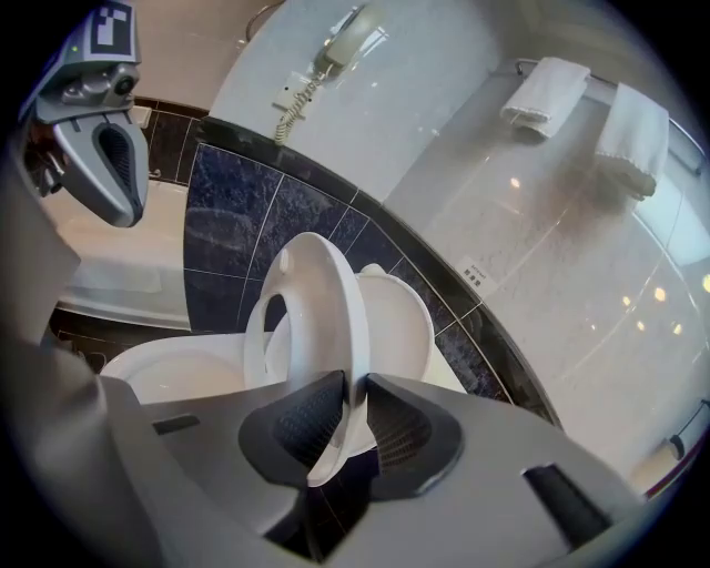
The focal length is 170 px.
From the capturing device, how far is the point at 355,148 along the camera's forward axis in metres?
0.389

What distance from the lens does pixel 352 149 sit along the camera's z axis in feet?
1.277

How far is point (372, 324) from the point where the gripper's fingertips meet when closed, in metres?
0.181

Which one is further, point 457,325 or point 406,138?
point 406,138

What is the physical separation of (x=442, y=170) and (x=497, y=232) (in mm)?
255

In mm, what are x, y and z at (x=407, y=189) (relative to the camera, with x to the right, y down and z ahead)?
(169, -330, 488)

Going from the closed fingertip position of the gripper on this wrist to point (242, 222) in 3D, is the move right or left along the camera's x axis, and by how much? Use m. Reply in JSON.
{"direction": "left", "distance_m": 0.330}

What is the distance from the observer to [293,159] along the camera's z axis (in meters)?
0.354

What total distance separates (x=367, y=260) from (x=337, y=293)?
486 mm

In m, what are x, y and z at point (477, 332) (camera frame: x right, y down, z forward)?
(0.261, 0.092, 0.308)

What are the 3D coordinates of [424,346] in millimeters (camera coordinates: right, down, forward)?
(94, 78, 214)

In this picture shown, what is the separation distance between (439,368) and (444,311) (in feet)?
0.449

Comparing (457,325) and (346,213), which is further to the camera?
(346,213)

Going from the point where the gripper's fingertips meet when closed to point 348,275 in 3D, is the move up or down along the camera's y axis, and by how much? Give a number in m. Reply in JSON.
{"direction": "up", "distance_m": 0.063}

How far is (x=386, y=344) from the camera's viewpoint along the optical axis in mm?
258

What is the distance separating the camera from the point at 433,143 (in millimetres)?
420

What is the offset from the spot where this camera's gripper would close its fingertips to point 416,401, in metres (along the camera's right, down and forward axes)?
(0.034, -0.003, -0.041)

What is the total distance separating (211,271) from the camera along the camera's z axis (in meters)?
0.480

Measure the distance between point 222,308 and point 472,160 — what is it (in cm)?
104.6

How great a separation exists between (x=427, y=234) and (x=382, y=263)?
0.559 feet

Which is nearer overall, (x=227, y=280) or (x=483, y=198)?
(x=483, y=198)

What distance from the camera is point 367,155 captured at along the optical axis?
0.418m

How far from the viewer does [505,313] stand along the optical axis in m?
0.273

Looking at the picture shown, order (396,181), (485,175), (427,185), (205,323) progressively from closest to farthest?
(485,175)
(427,185)
(396,181)
(205,323)

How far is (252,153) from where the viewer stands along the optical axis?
30.1 centimetres

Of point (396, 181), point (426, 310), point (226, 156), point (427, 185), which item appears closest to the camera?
point (426, 310)

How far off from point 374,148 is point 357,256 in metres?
0.372
